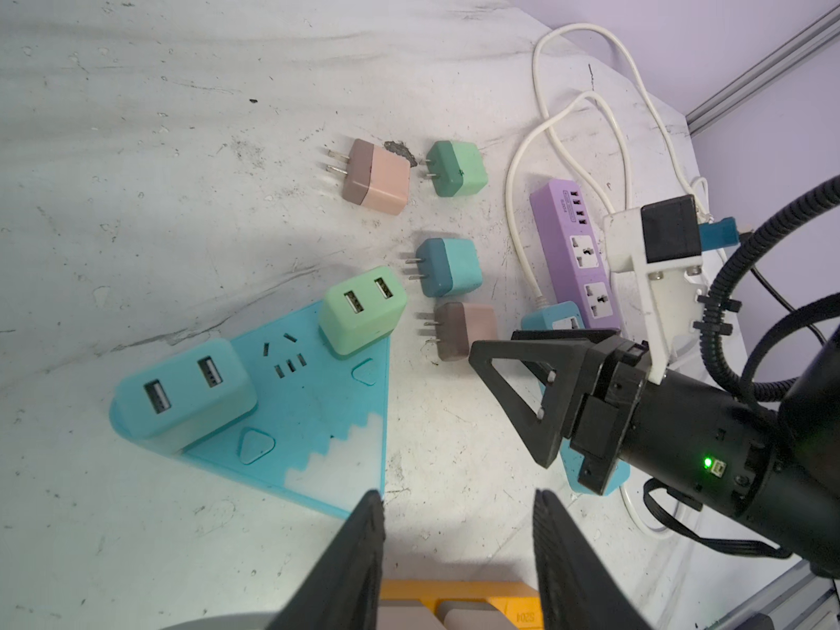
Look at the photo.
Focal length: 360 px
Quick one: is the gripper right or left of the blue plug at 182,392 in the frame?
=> Right
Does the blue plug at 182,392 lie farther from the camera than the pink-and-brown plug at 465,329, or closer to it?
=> Closer
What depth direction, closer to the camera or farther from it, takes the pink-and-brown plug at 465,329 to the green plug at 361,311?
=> Closer
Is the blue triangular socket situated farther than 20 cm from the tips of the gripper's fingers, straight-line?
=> No
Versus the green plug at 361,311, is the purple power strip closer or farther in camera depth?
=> Farther
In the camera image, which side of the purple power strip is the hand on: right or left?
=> Left
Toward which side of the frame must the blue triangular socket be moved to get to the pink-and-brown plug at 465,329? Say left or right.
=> Right
